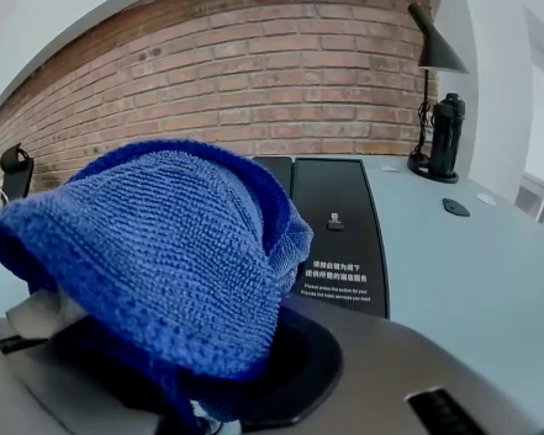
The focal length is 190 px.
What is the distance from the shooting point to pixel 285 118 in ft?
1.901

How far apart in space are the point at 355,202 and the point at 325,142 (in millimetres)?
537

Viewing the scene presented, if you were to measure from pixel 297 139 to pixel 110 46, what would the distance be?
2.893 feet

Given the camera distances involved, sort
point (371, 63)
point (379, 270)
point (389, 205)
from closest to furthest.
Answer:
point (379, 270) → point (389, 205) → point (371, 63)

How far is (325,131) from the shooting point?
0.601 m

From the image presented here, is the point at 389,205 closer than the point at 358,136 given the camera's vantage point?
Yes

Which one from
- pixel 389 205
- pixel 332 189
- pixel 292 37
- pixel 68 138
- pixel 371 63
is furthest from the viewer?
pixel 68 138

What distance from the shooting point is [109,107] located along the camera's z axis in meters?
0.516

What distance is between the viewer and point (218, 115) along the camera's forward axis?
1.859ft

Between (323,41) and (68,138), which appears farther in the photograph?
(68,138)

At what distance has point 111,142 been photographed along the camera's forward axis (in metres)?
0.597

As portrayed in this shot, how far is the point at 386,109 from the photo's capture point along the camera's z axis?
22.02 inches

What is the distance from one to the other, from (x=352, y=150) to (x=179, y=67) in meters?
0.686

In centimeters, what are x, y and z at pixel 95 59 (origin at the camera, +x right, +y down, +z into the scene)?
(-73.4, -68.7, 39.2)

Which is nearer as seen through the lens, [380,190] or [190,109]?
[380,190]

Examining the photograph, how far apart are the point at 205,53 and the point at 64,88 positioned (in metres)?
0.838

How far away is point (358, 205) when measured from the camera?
155mm

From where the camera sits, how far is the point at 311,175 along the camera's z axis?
17.5 centimetres

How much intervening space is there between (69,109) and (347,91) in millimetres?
1290

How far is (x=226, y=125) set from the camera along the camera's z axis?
586 mm

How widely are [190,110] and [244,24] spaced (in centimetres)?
35.8

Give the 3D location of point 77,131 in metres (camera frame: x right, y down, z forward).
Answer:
(-0.983, -0.425, 0.553)

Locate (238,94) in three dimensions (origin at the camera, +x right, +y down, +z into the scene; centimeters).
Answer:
(-9.5, -41.1, 53.3)
